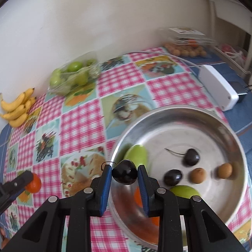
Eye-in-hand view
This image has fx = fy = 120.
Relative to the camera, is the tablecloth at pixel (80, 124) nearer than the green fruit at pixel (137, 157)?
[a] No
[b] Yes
[a]
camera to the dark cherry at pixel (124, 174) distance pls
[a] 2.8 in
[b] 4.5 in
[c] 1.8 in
[b]
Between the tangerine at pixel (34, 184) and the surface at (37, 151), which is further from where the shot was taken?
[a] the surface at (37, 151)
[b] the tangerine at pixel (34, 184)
[a]
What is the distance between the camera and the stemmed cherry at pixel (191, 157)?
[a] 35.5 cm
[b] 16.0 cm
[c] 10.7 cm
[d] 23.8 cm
[b]
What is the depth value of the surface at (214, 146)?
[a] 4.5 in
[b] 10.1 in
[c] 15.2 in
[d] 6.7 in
[d]
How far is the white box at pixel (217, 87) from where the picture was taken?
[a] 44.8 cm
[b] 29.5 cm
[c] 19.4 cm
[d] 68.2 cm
[c]
